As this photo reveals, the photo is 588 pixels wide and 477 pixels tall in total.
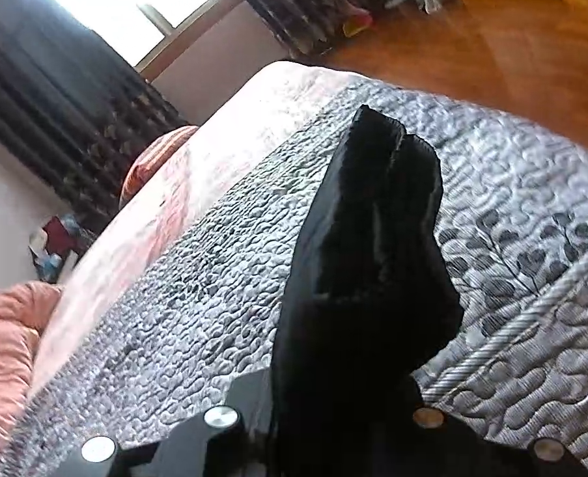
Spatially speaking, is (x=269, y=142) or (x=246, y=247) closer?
(x=246, y=247)

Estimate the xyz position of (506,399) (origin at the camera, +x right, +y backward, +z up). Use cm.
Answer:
(15.0, -23.9, -11.6)

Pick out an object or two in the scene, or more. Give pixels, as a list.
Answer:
- black pants (374, 235)

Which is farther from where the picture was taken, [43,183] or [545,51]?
[43,183]

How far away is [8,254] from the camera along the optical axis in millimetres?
2283

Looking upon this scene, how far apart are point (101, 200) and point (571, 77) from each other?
3420mm

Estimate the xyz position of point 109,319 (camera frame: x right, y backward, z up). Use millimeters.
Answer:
(-443, -870, -191)

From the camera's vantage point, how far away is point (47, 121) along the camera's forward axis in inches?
109.98

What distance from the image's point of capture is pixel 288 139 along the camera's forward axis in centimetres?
80.7

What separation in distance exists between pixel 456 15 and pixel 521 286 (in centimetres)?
226.1

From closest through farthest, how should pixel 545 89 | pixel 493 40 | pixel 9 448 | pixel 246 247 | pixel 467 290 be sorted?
pixel 467 290 → pixel 246 247 → pixel 9 448 → pixel 545 89 → pixel 493 40

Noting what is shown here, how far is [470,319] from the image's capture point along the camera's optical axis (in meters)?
0.294

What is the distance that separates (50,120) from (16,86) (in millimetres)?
455

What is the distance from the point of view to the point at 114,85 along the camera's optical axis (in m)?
2.836

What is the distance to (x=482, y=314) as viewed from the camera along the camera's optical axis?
289mm

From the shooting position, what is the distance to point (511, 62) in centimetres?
130.1

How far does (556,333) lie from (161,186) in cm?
135.3

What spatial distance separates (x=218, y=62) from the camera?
3.039 metres
